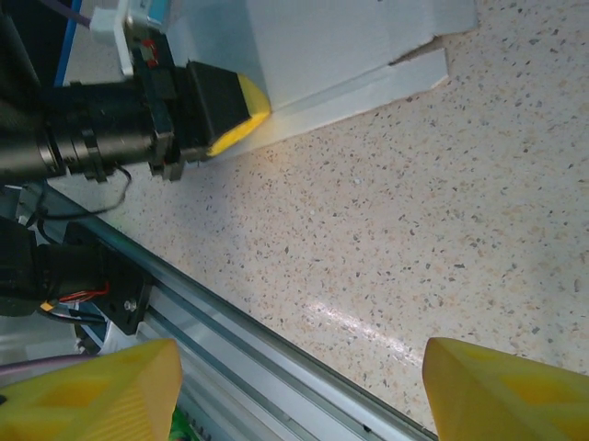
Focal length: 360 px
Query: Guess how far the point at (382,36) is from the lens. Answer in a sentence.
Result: The point at (382,36) appears at a camera distance of 24.9 centimeters.
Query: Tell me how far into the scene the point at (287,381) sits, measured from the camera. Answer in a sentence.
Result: The point at (287,381) lies at roughly 26.7 centimeters from the camera.
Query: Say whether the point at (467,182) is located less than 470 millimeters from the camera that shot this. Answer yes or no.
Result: yes
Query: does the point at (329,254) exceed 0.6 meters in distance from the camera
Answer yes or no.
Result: no
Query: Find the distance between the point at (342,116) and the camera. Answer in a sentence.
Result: The point at (342,116) is at a depth of 26.2 centimeters.
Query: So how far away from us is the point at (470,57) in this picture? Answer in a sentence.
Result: From where the picture was taken, the point at (470,57) is about 21.5 centimeters away.
